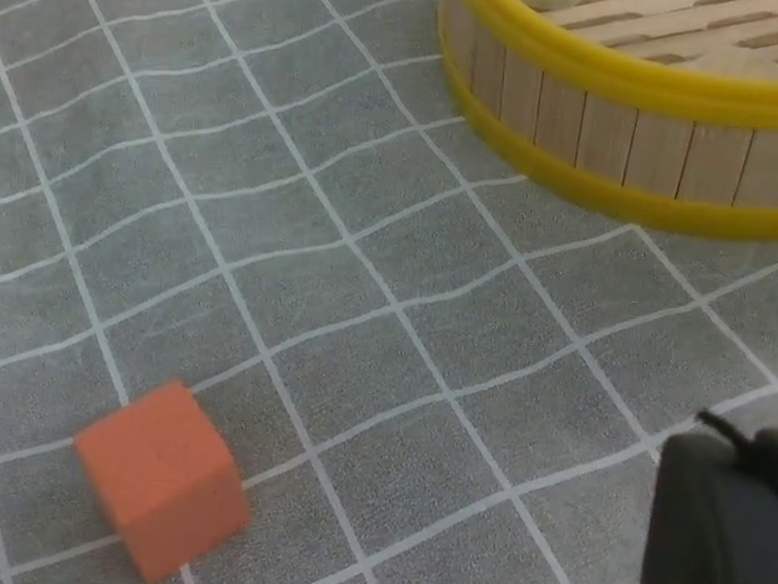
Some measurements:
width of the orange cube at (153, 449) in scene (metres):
0.04
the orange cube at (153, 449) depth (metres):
0.32
